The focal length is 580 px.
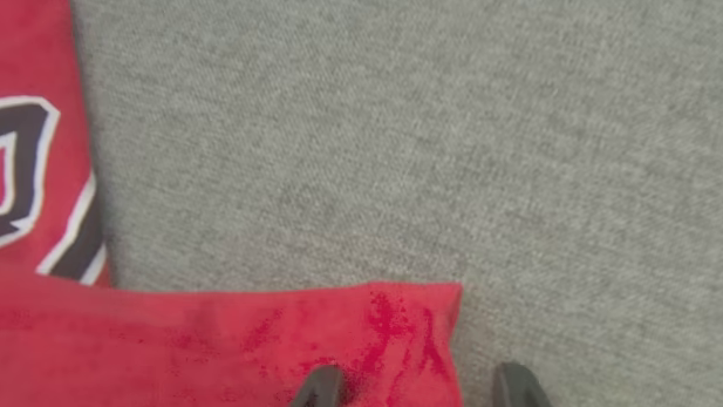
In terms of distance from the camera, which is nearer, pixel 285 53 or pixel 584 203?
pixel 584 203

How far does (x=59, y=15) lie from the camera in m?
0.155

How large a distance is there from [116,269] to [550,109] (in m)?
0.091

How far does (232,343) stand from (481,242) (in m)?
0.050

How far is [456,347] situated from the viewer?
0.323ft

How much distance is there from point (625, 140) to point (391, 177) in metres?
0.045

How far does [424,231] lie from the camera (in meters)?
0.109

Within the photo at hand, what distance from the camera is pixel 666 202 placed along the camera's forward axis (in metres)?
0.104

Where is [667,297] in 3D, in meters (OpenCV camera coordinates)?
(0.053, 0.016, 0.095)

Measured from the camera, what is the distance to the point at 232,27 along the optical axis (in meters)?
0.142

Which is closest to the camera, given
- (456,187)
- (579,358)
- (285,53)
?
(579,358)

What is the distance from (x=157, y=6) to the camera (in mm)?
150

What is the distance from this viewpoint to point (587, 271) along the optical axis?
0.328ft

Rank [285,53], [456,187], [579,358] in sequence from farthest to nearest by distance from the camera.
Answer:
[285,53], [456,187], [579,358]

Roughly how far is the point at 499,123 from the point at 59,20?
4.29 inches

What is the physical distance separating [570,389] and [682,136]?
5.5 centimetres

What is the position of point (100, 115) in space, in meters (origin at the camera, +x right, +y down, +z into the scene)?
(-0.057, -0.018, 0.138)

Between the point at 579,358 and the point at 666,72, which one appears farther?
the point at 666,72

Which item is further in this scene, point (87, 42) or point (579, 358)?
point (87, 42)

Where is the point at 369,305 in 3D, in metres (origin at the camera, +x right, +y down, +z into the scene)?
(0.001, 0.018, 0.104)

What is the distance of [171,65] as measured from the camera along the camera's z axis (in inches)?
5.50

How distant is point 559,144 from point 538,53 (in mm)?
23

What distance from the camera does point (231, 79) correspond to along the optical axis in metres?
0.135
